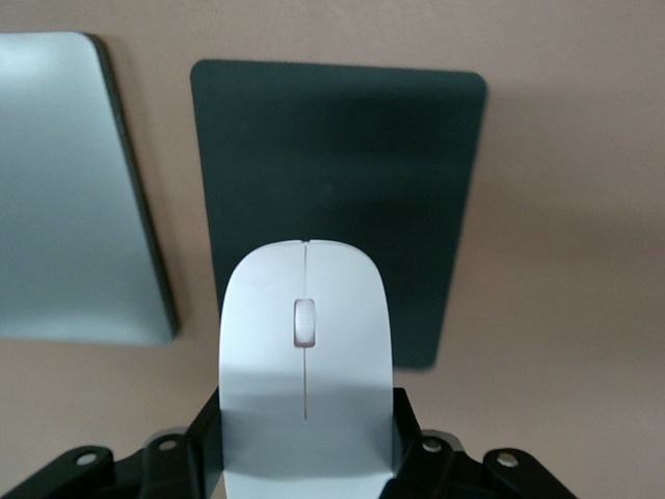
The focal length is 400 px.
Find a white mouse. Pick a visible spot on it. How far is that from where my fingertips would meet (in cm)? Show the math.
Where the fingertips would meet: pixel (310, 406), depth ≈ 16.4 cm
White mouse: pixel (306, 359), depth ≈ 13.8 cm
Forward = object depth - fingertip depth = 13.8 - 16.4 = -2.6 cm
Right of the fingertips ≈ 0.0 cm
Down from the fingertips ≈ -2.6 cm
Distance = sqrt(forward^2 + right^2 + down^2) = sqrt((-2.6)^2 + 0.0^2 + (-2.6)^2) = 3.7 cm
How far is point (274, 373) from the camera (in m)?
0.137
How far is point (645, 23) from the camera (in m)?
0.193
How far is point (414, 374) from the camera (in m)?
0.313
